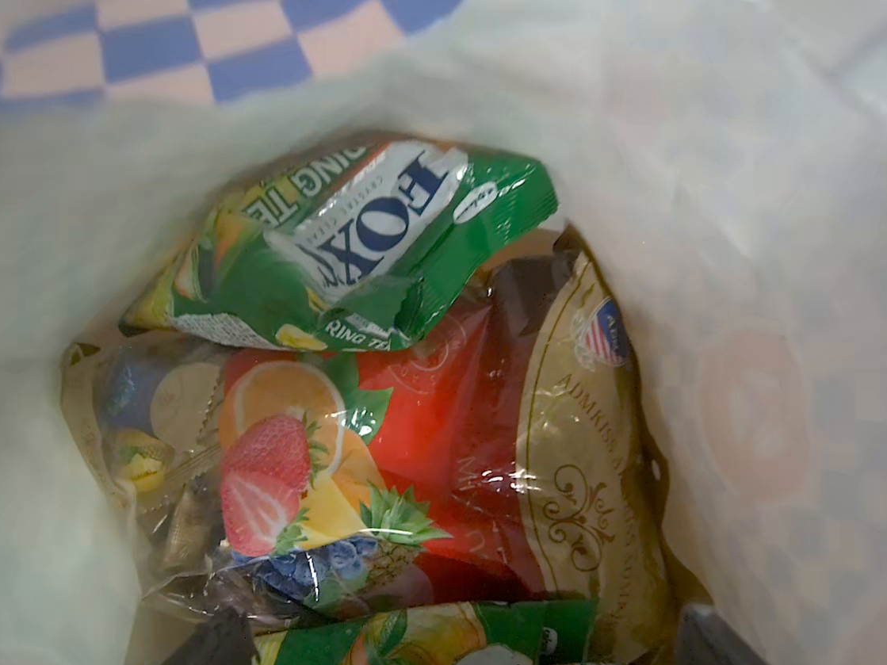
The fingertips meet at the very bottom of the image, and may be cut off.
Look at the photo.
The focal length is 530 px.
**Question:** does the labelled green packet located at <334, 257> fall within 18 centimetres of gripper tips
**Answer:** yes

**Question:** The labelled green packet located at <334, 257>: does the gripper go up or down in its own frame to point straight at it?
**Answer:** up

